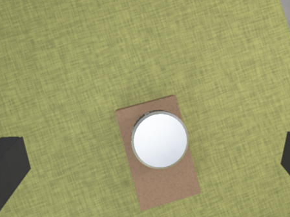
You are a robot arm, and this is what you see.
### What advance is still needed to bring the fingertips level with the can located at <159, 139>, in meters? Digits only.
0.215

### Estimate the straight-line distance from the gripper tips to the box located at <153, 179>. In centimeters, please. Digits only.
30.8

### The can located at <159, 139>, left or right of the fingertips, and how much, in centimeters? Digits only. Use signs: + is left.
-1.1

